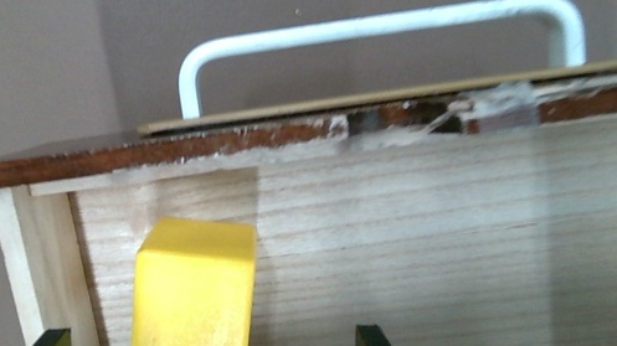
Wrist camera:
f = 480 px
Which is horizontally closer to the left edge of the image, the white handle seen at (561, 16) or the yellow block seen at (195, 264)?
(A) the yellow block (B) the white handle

(A)

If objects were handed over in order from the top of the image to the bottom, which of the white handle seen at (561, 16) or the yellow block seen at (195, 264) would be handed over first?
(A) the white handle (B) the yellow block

(A)

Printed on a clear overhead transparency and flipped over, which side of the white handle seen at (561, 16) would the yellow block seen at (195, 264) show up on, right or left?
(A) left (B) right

(B)

